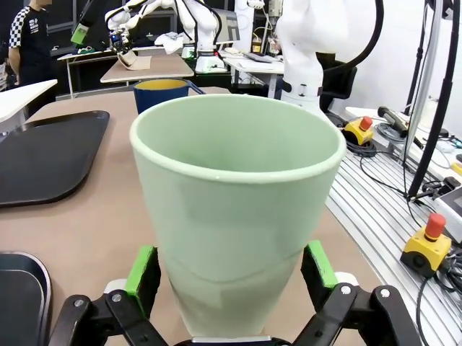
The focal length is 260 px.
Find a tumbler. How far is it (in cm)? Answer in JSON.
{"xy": [234, 209], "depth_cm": 7.4}
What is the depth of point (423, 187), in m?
0.55
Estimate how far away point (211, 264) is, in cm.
9.2
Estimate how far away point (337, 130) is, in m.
0.10
